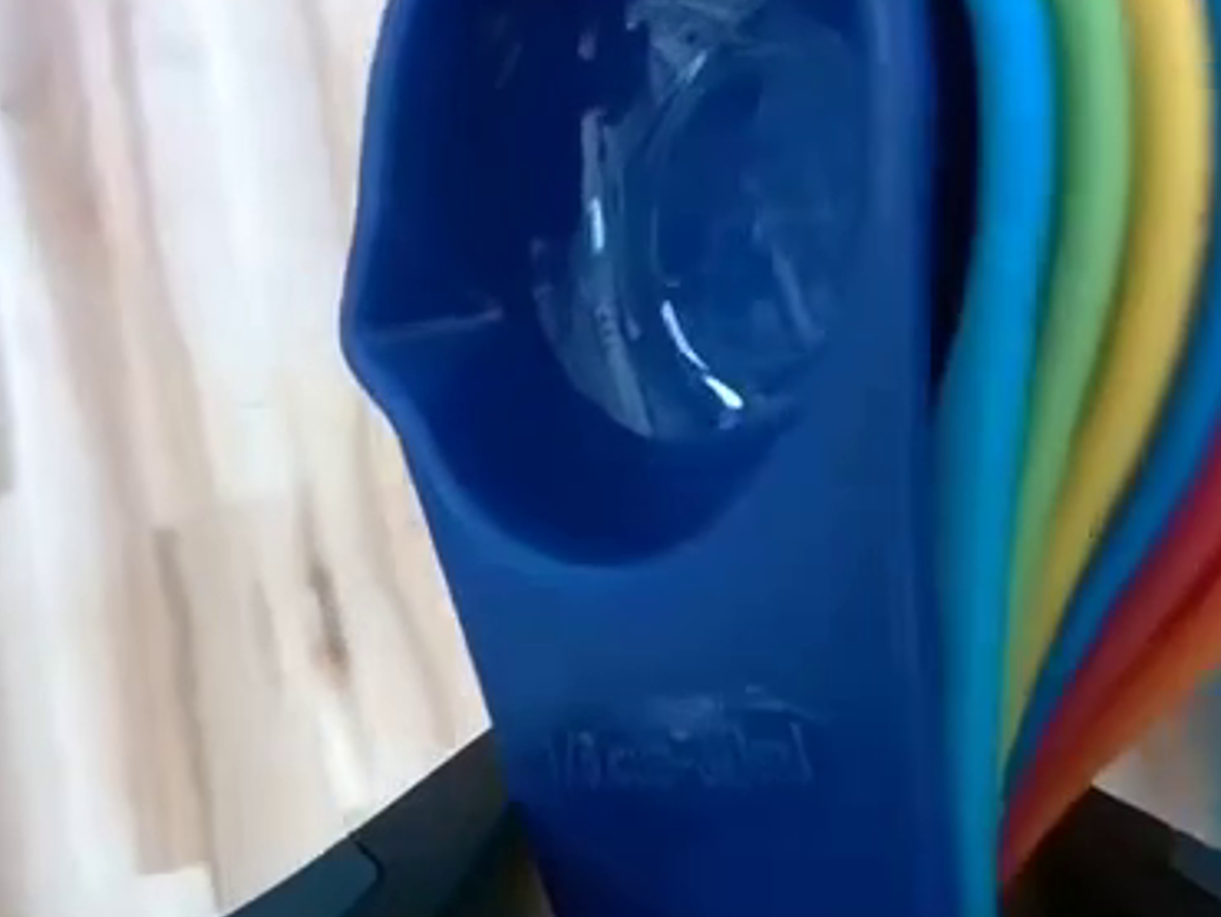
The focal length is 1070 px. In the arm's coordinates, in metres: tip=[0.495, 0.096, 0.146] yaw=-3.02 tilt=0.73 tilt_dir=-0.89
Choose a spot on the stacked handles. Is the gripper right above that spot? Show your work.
Stacked handles: pixel (763, 849)
Going straight down, the gripper lands at: (722, 744)
Offset right in the picture ~ 0.015 m
Offset up in the picture ~ -0.010 m
Picture right, in the arm's axes = (cos(yaw), sin(yaw)) = (cos(-3.02), sin(-3.02)) = (-0.993, -0.121)
Picture up, in the arm's axes = (-sin(yaw), cos(yaw)) = (0.121, -0.993)
Move = offset right * picture right + offset up * picture up = 0.015 * (-0.993, -0.121) + (-0.010) * (0.121, -0.993) = (-0.016, 0.008) m
Target = tip + move = (0.495, 0.096) + (-0.016, 0.008) = (0.479, 0.104) m
Distance to move = sqrt((-0.016)**2 + 0.008**2) = 0.018 m
Lined up (within 0.02 m)? 0.018 < 0.02, so yes
